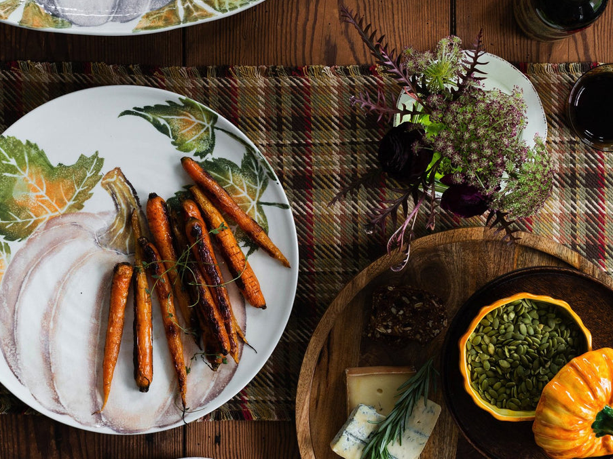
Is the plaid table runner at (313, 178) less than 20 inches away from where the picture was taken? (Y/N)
N
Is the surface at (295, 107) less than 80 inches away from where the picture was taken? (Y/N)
Y
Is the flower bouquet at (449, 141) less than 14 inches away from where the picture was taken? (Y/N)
N
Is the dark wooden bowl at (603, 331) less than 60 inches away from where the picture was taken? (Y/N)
Y
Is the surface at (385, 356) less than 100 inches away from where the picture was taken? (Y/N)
Y
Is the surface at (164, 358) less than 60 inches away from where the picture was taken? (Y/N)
Y
